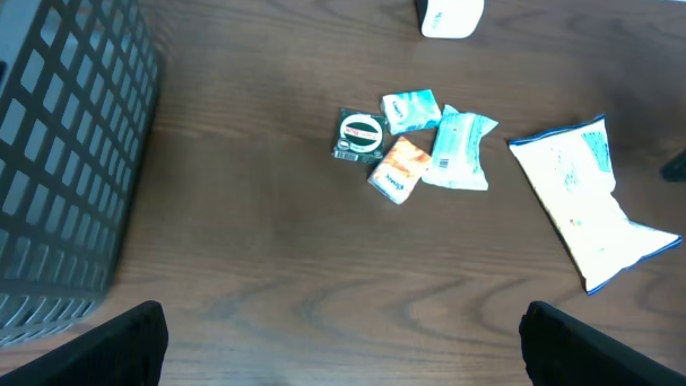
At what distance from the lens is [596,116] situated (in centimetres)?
57.9

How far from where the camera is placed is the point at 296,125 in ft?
1.630

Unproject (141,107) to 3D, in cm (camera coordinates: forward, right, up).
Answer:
(40.4, -22.4, 9.5)

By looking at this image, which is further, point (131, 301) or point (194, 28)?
point (194, 28)

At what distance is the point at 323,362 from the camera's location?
40.3 cm

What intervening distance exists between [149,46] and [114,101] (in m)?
0.111

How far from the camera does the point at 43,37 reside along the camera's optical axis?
0.226m

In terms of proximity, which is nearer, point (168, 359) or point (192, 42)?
point (168, 359)

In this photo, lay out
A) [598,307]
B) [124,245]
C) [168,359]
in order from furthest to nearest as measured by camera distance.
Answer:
1. [598,307]
2. [124,245]
3. [168,359]

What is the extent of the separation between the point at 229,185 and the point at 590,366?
0.432 meters

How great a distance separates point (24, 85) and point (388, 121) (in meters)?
0.379

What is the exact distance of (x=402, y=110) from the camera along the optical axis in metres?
0.494

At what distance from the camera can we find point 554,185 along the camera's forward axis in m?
0.496

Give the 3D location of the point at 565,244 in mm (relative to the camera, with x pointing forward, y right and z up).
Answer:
(493, 300, -69)

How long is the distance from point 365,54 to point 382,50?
0.029 metres

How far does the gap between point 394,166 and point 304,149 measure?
0.121 metres

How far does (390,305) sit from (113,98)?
14.12 inches

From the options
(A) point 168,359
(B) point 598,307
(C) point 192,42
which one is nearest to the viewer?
(A) point 168,359

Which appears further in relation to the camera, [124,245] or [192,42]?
[192,42]

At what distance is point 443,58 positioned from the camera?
574 mm

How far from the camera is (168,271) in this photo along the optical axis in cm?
41.2

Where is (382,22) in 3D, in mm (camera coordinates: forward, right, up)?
(581, 63, 272)

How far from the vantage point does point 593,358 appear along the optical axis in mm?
69
